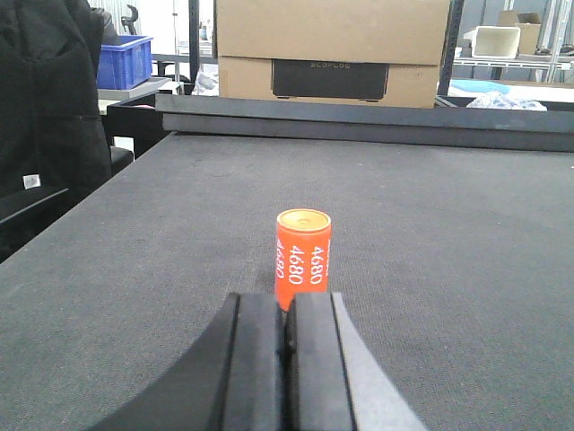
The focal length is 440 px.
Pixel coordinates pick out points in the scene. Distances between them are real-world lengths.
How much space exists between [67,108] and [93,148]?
10.6 cm

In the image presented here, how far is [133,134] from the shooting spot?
1318mm

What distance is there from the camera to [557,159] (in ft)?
2.88

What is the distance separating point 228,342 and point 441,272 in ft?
1.33

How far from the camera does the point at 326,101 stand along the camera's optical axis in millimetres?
931

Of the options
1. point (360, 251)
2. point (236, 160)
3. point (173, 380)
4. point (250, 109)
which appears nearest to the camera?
point (173, 380)

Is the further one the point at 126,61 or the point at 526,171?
the point at 126,61

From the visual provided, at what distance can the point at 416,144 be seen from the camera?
933 mm

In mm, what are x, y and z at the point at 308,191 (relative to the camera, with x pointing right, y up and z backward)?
(45, 6, -652)

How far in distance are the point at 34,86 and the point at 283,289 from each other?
2.692ft

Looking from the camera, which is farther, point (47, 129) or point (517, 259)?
point (47, 129)

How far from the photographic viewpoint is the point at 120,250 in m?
0.47

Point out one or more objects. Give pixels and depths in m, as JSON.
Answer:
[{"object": "orange cylinder", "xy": [304, 256], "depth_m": 0.348}, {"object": "bench", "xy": [448, 225], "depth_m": 0.558}]

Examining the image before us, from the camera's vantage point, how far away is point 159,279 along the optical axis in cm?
41.7

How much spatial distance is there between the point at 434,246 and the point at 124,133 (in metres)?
1.06

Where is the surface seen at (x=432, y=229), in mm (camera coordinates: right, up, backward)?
(191, -42, -547)

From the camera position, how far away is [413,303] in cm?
39.8

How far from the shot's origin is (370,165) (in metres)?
0.79
